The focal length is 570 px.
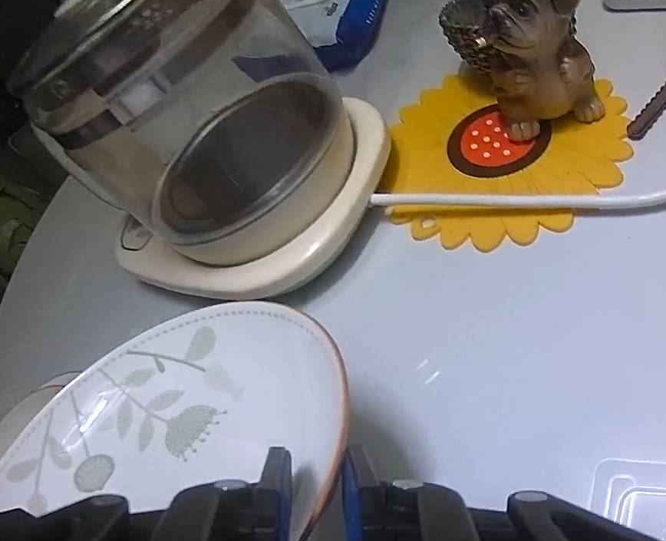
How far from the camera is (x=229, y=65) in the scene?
0.265 m

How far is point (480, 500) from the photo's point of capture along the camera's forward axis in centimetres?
23.4

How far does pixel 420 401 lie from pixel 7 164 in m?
2.595

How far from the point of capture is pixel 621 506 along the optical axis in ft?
0.667

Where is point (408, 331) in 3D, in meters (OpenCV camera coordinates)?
(0.041, 0.033, 0.307)

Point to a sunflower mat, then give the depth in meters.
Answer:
(511, 157), 0.342 meters

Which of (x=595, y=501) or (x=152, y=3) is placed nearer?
(x=595, y=501)

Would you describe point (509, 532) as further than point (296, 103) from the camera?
No

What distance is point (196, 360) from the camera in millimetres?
217

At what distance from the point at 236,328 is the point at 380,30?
1.327 ft

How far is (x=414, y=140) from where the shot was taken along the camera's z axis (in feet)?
1.292

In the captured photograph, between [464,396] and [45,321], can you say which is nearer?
[464,396]

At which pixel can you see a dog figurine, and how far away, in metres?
(530,42), 0.280 metres

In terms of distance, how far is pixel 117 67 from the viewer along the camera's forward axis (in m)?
0.242

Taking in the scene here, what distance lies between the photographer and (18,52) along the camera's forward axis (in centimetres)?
140.6

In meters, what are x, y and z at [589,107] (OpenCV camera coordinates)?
(0.160, -0.104, 0.321)

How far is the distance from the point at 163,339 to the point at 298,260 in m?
0.118

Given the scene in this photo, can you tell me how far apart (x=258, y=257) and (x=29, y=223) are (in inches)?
61.09

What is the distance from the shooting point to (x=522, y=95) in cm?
32.1
